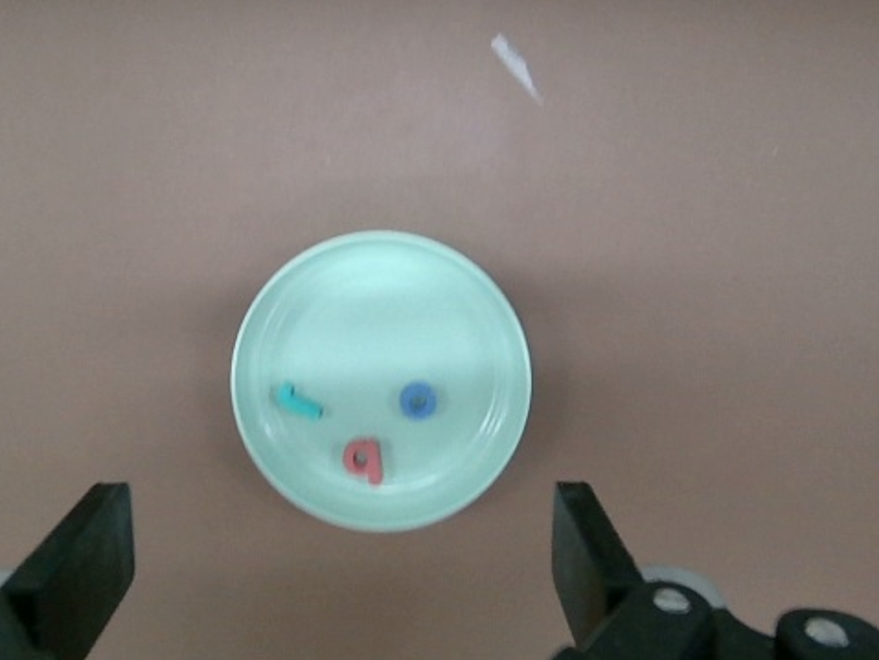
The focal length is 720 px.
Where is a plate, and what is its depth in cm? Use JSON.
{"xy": [381, 377], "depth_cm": 49.0}
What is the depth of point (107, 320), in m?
0.499
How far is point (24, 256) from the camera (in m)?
0.498
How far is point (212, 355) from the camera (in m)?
0.497
